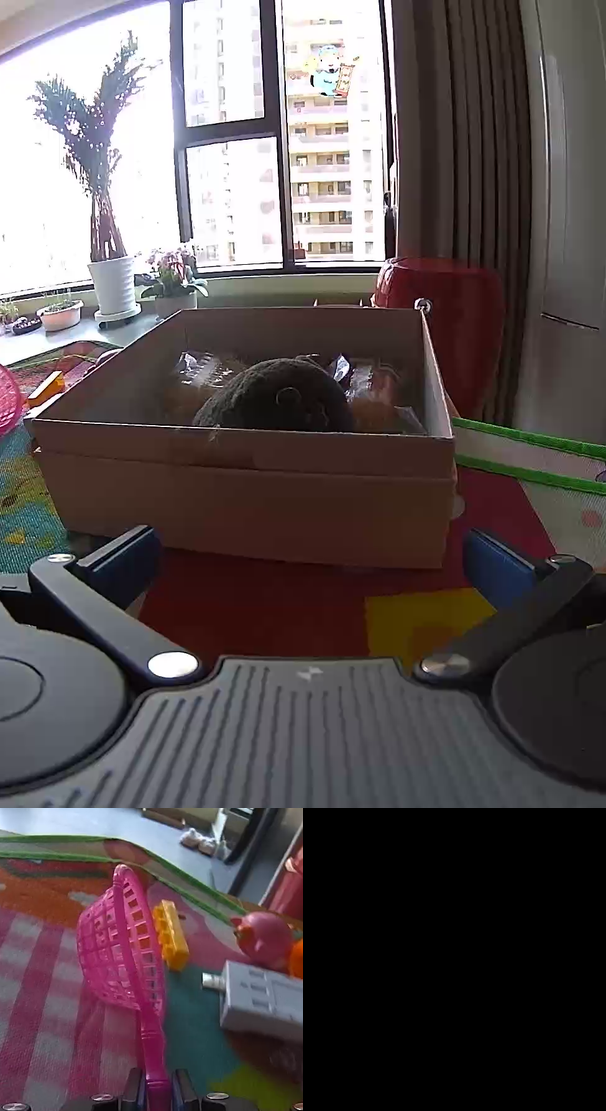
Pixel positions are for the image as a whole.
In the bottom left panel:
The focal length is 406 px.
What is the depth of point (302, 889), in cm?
82.3
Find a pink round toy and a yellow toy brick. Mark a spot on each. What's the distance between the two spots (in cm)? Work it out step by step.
Pink round toy: pixel (265, 936), depth ≈ 28.3 cm
Yellow toy brick: pixel (172, 930), depth ≈ 27.1 cm
Offset in the image plane ≈ 6.8 cm
Depth offset = 28.3 - 27.1 = 1.2 cm
Distance = √(offset in the image plane² + depth offset²) = √(6.8² + 1.2²) = 6.9 cm
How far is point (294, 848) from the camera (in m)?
1.005
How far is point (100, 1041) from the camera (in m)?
0.192
